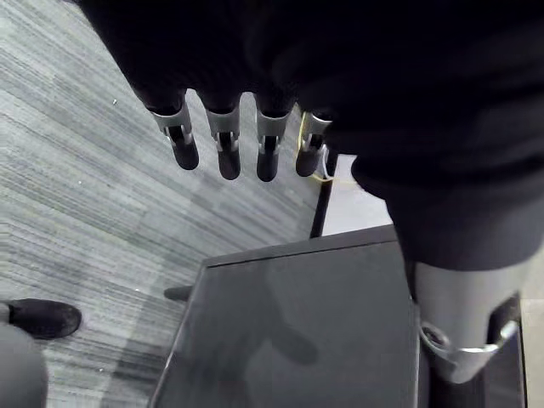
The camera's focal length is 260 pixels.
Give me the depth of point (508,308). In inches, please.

Point (508,308) sits about 2.5 in away.

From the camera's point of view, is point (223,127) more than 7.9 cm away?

Yep

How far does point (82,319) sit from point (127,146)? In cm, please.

Approximately 39.9 cm.

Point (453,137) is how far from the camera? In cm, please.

The camera is 4.5 cm from point (453,137).

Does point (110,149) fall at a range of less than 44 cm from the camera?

Nope

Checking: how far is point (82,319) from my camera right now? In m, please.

About 0.525 m.

